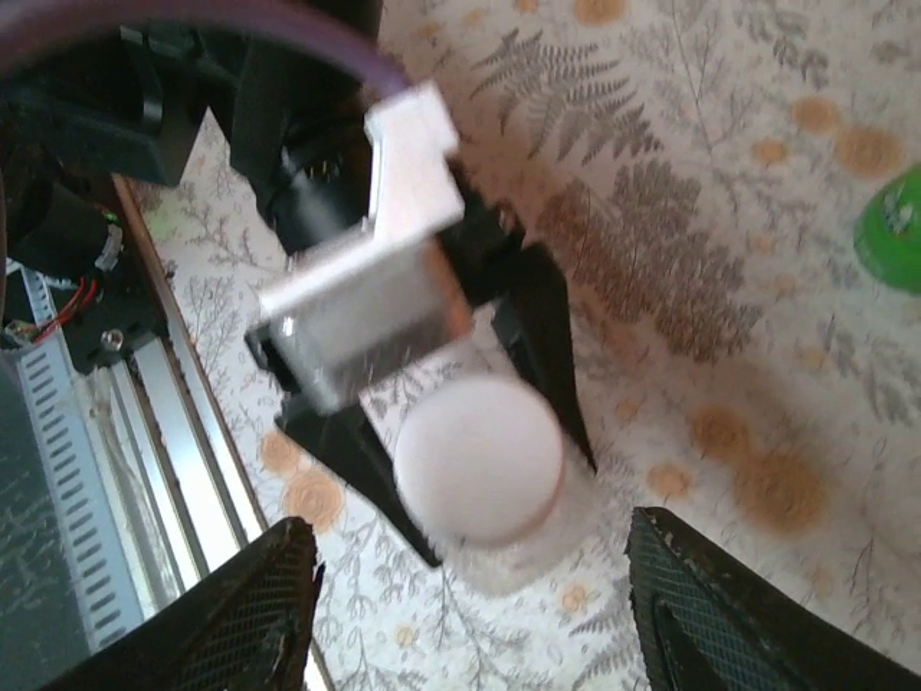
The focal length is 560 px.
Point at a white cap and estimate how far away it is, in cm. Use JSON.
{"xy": [478, 457], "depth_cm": 12.5}
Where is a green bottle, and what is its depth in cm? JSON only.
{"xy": [887, 238], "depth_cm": 29.0}
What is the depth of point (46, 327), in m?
0.411
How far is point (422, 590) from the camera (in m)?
0.314
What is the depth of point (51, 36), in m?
0.089
